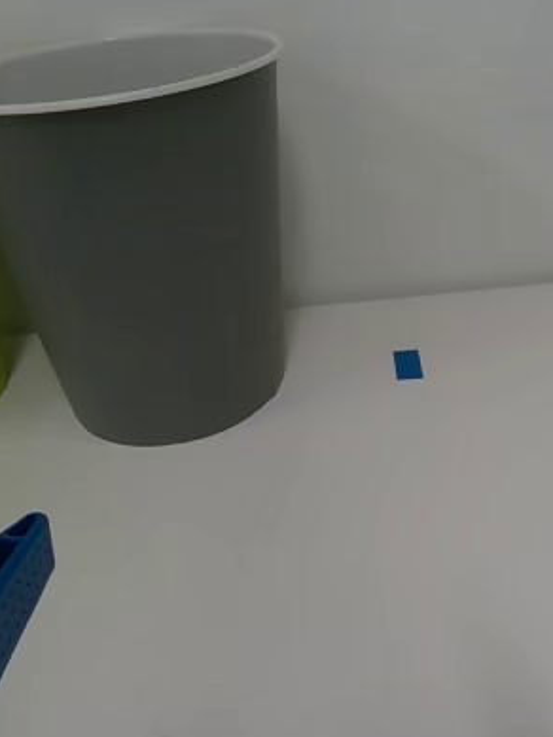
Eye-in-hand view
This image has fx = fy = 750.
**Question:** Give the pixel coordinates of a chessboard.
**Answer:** No chessboard in view, so I can't say.

**Question:** Any idea how far the gray bin at pixel column 139, row 245 is from the point at column 432, row 25, in centimetres?
**Answer:** It's about 26.2 cm.

**Question:** Estimate, in the real 3D scene, the distance from the point at column 59, row 29 to the point at column 517, row 91. (in centimetres)
**Answer:** Close to 34.0 cm.

**Question:** Where along the depth axis is the point at column 40, row 605, counting from the camera, in centimetres?
**Answer:** I'd say 41.9 cm.

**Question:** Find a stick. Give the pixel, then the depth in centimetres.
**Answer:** This photo doesn't show any stick.

